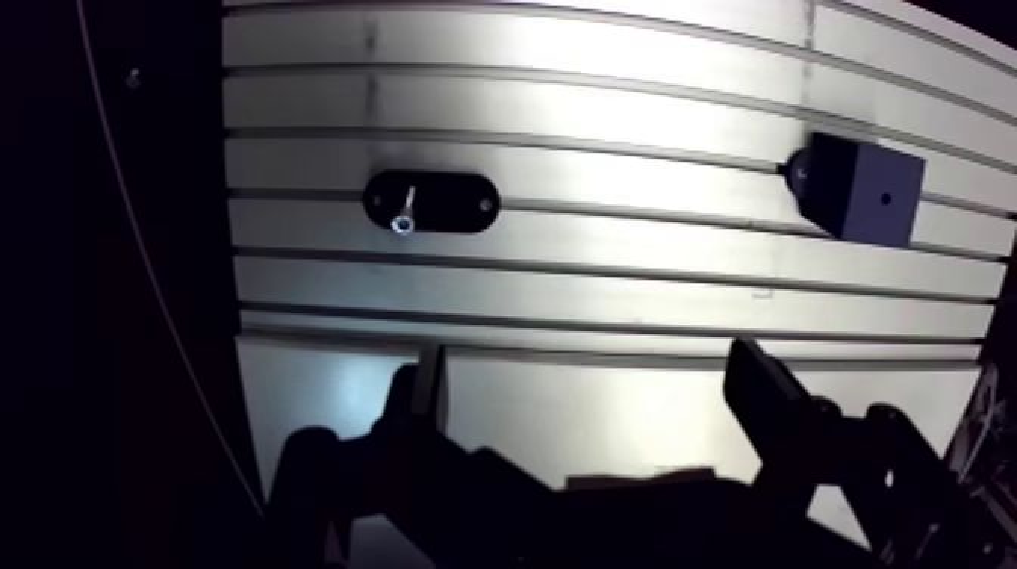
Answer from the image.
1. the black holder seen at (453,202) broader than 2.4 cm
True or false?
True
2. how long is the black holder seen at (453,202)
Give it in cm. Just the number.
10.4
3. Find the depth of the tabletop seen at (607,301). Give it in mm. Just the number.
474
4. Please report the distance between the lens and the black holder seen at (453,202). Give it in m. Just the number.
0.427
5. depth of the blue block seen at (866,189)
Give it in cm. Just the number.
36.1
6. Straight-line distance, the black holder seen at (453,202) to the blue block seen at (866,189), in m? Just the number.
0.315
